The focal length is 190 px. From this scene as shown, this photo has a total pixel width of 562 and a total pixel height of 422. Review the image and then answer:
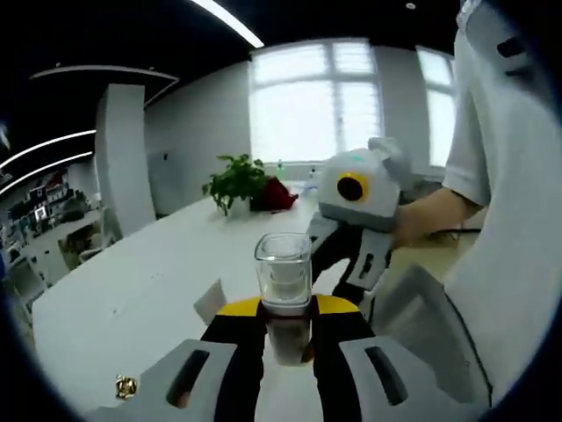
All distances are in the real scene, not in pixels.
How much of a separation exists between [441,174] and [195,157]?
3.71 meters

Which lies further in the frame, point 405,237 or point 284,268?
point 405,237

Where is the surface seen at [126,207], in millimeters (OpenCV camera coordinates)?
(-2314, -61, 2002)

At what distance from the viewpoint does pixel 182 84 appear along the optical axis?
2389mm

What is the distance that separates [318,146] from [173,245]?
2066 millimetres

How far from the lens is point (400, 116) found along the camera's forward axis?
183.3 centimetres

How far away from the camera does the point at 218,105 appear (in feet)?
7.80

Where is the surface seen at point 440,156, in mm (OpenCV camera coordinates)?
(2117, -740, 1810)

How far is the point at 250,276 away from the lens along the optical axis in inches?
20.78

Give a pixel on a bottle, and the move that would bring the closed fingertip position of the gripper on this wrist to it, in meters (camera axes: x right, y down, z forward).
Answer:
(284, 294), offset (0.002, -0.006, -0.033)

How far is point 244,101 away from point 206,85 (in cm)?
82.6

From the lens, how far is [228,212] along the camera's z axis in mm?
1033

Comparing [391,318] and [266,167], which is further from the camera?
[266,167]

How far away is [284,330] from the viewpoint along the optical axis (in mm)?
98

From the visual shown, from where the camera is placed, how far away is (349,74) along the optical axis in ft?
6.09

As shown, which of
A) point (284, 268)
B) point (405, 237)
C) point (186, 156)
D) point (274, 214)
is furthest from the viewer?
point (186, 156)

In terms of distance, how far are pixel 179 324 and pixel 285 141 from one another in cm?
236.6

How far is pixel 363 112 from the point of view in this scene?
199.1 centimetres

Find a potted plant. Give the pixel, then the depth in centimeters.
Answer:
[235, 183], 93.1 centimeters
